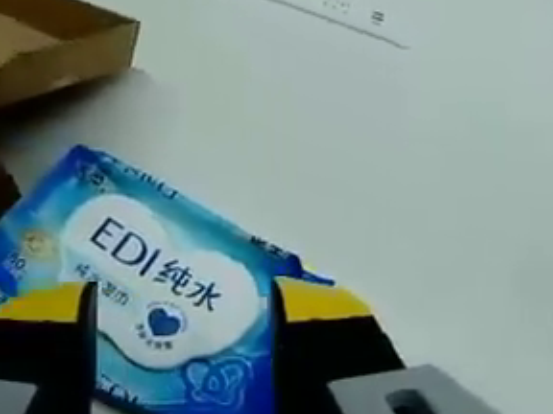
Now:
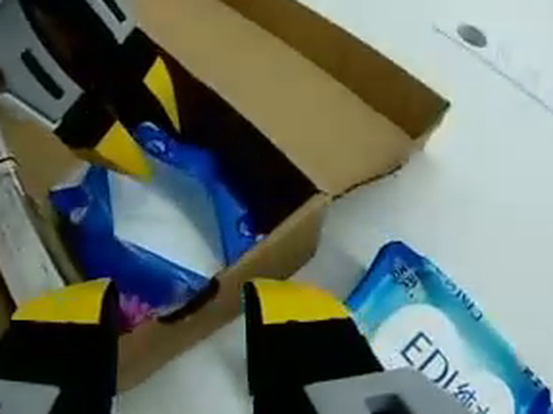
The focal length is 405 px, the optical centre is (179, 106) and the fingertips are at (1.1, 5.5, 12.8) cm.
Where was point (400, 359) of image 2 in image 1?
[91, 246]
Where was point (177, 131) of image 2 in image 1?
out of view
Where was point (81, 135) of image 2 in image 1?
out of view
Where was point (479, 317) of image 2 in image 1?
[172, 194]
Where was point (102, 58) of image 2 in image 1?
out of view
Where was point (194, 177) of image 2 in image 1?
out of view
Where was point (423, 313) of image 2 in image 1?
[111, 202]
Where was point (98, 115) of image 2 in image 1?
out of view
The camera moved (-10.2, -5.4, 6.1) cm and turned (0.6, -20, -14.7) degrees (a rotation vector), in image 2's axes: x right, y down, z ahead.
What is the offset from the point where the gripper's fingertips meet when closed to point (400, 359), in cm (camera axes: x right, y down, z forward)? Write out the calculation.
Same point in image 1: (91, 246)
Lens distortion: too large to triangulate
Depth by eye ≈ 14.9 cm
Right of the camera ≈ 10.9 cm
Down from the camera ≈ 12.6 cm
Offset = (right, down, depth) − fingertips = (10.9, 12.6, 14.9) − (1.1, 5.5, 12.8) = (9.8, 7.1, 2.1) cm
Between the fingers? no
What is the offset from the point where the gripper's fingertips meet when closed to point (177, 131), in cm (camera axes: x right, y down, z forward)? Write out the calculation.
Same point in image 1: out of view, so can't triangulate
Depth by eye ≈ 24.3 cm
Right of the camera = (x − centre x) × depth ÷ focal length = (177 − 179) × 24.3 ÷ 405 = -0.1 cm
Down from the camera = (y − centre y) × depth ÷ focal length = (131 − 106) × 24.3 ÷ 405 = 1.5 cm
Offset = (right, down, depth) − fingertips = (-0.1, 1.5, 24.3) − (1.1, 5.5, 12.8) = (-1.2, -4.0, 11.5) cm
Between the fingers? no
